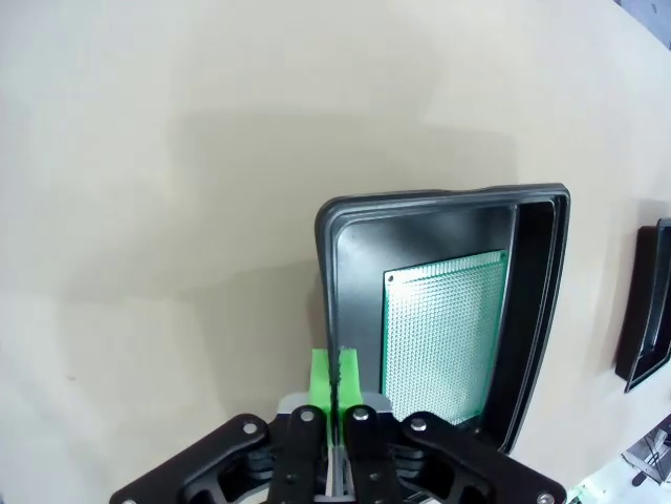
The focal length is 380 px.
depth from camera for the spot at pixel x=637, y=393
38.2 cm
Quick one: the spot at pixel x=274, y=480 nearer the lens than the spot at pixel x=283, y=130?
yep
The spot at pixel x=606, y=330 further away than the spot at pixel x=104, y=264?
yep
